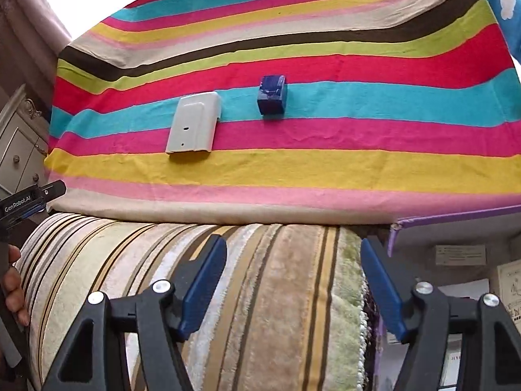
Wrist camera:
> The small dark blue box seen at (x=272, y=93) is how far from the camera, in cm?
Around 26.1 centimetres.
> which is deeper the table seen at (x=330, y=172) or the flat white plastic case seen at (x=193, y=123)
That's the flat white plastic case.
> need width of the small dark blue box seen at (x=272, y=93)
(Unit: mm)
Maybe 32 millimetres.
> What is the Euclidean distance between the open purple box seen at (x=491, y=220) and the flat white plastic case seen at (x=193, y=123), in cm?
That's roughly 33.2 centimetres.
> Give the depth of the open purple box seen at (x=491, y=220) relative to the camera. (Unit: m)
About 0.177 metres.
